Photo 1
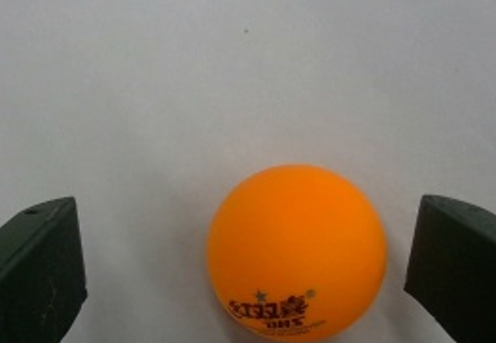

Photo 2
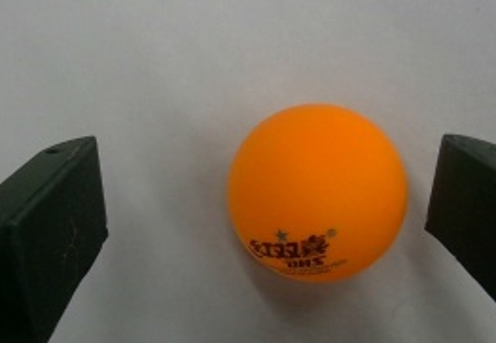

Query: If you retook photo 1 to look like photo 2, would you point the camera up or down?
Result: down
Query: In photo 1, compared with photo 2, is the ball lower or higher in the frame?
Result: lower
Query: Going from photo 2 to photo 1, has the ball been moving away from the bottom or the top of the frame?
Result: the top
